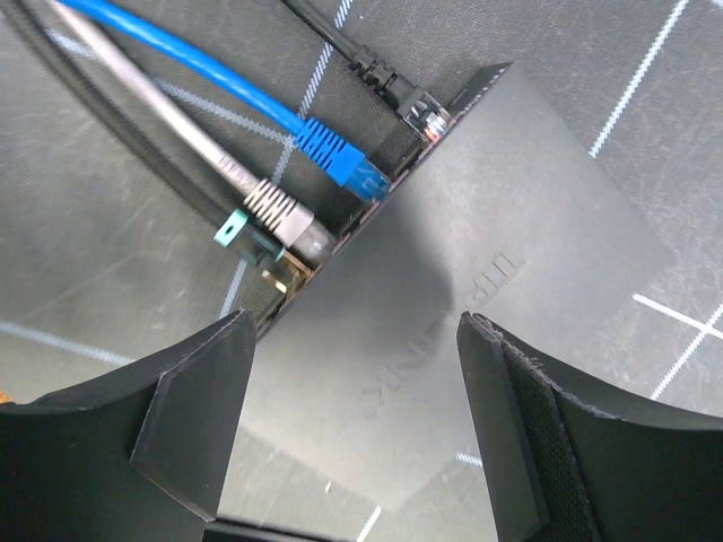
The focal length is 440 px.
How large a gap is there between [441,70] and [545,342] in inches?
4.29

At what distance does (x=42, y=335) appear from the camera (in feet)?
0.565

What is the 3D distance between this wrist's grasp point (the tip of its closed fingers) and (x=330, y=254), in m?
0.025

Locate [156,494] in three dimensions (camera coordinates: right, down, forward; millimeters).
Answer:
(-38, 41, 81)

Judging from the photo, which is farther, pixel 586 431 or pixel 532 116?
pixel 532 116

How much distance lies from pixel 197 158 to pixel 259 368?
0.078m

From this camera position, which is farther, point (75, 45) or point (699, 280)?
point (699, 280)

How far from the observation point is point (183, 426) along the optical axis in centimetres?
9.2

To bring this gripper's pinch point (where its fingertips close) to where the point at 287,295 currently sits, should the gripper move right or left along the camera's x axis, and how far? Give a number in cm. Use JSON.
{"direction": "left", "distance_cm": 2.5}

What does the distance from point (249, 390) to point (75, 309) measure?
7.6 centimetres

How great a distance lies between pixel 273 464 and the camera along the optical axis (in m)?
0.209

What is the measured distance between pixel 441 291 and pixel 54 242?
0.142 metres

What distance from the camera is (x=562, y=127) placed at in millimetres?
142

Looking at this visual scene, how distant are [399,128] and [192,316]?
0.109m

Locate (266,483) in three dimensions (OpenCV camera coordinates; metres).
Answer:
(-0.047, 0.103, 0.213)

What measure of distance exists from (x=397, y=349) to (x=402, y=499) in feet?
0.248

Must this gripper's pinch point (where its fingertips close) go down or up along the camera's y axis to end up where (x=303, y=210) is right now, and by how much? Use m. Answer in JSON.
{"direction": "up", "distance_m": 0.039}

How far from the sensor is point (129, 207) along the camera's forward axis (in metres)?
0.159

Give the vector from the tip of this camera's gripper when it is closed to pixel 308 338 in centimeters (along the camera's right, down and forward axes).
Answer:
(-1.7, 0.6, 0.9)

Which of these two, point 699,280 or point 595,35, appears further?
point 699,280

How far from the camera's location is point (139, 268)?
0.167 m

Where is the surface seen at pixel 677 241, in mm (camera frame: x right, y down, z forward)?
(138, -13, 192)

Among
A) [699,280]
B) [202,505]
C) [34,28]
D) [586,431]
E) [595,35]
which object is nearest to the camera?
[586,431]

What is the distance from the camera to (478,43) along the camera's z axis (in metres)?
0.154

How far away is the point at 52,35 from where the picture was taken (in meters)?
0.138

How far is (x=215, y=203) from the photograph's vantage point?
15.1 cm

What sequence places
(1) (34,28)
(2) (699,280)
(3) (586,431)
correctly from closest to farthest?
(3) (586,431) → (1) (34,28) → (2) (699,280)
